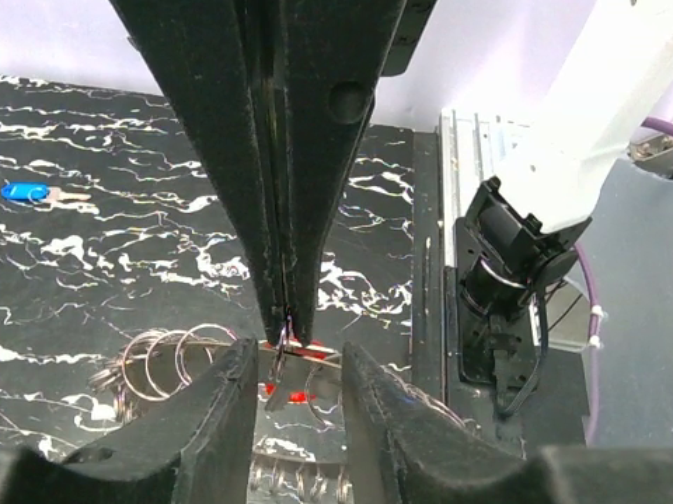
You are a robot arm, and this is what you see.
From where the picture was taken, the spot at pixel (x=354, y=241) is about 583 mm away.
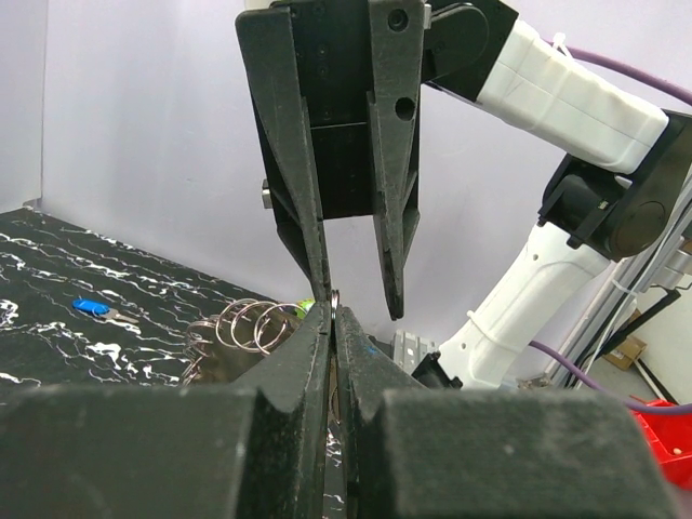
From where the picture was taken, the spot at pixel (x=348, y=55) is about 175 mm away.
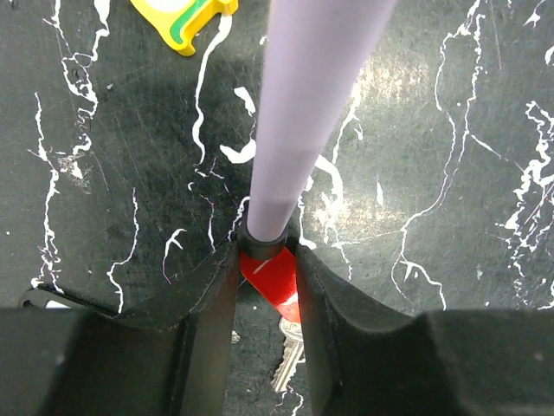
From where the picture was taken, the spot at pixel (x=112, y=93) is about 127 mm away.
